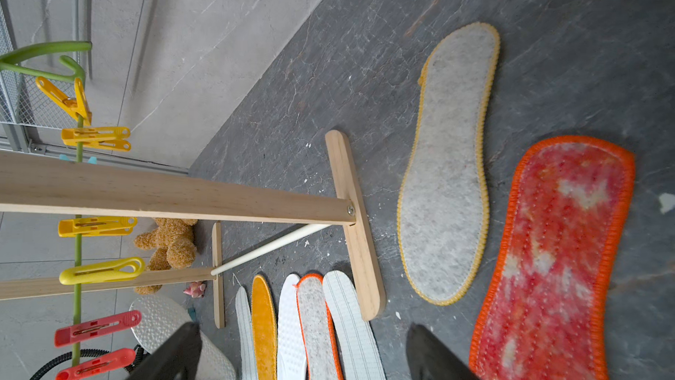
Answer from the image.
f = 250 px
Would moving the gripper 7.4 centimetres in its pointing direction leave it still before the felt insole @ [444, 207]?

Yep

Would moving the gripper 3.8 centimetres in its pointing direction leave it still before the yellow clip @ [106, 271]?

Yep

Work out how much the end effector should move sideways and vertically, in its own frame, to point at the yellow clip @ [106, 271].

It's 16.2 centimetres to the left and 5.4 centimetres down.

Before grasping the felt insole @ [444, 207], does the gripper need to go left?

Nope

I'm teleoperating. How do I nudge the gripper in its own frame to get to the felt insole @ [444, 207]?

In the end effector's frame, the offset from the fingertips to the felt insole @ [444, 207] is 12.3 centimetres to the right, 2.3 centimetres down and 13.4 centimetres forward.

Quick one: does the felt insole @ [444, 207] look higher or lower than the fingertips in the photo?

The felt insole @ [444, 207] is higher in the photo.

